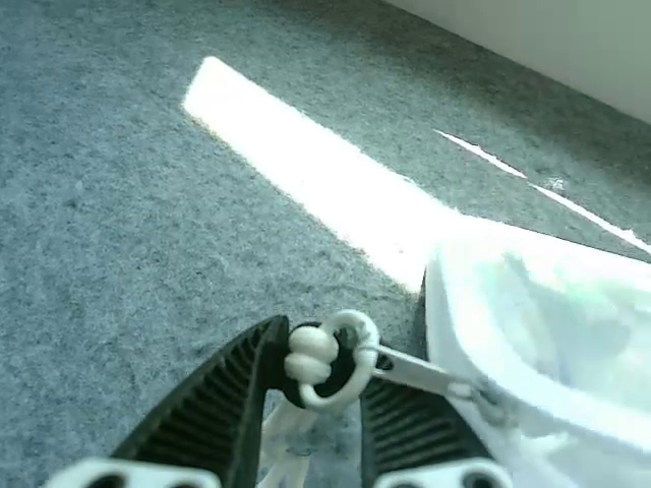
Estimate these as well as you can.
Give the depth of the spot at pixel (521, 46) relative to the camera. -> 0.441 metres
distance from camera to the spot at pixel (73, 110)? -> 0.320 metres
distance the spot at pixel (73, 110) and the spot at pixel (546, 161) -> 0.343 metres
